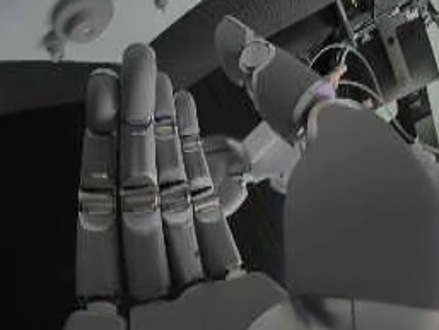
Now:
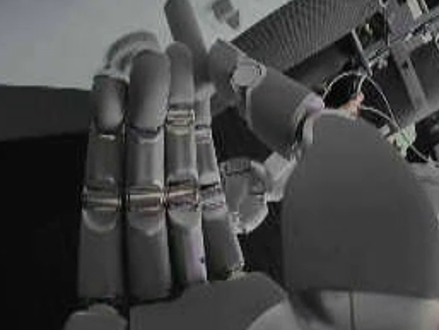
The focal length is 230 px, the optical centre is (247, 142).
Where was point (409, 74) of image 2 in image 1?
[394, 49]
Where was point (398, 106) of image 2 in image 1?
[383, 81]
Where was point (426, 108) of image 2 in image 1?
[410, 85]
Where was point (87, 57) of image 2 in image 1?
[28, 21]
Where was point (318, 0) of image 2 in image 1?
out of view
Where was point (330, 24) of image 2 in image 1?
out of view
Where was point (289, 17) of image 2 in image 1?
out of view
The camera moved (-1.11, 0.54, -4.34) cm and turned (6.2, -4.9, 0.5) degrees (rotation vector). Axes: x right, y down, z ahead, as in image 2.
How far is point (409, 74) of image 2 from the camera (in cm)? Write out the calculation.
Same point in image 1: (394, 49)
Lens distortion: too large to triangulate
Depth by eye ≈ 107.5 cm
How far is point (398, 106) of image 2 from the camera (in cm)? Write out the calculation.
Same point in image 1: (383, 81)
Lens distortion: too large to triangulate
Depth by eye ≈ 112.1 cm
